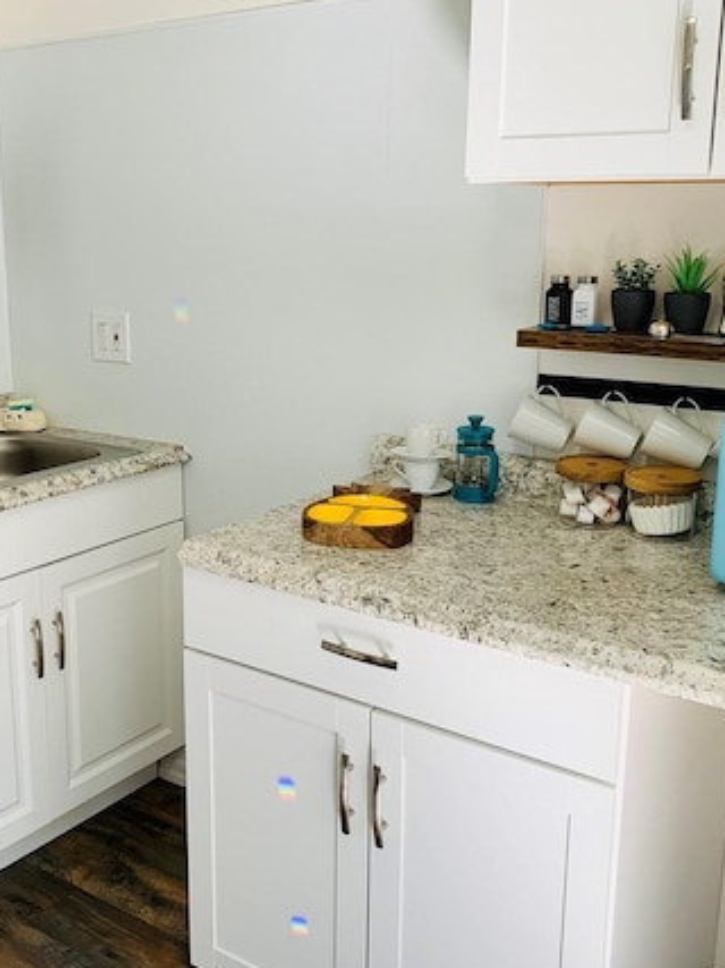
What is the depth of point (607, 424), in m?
1.975
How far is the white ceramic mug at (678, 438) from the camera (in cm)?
191.6
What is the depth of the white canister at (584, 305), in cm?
193.1
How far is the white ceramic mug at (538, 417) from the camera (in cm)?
203.5
